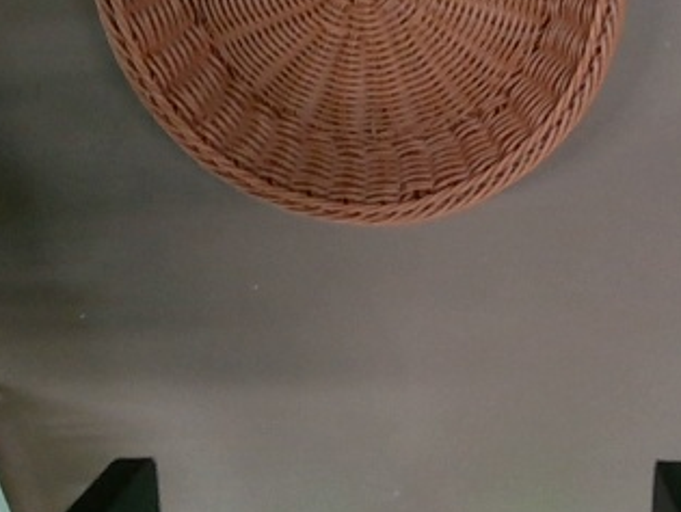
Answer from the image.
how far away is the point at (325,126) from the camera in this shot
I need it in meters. 0.539 meters
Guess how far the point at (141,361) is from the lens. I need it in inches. 26.3 inches
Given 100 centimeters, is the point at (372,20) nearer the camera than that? Yes
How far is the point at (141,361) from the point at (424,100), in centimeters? 30.5 centimeters
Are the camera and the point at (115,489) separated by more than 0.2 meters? No
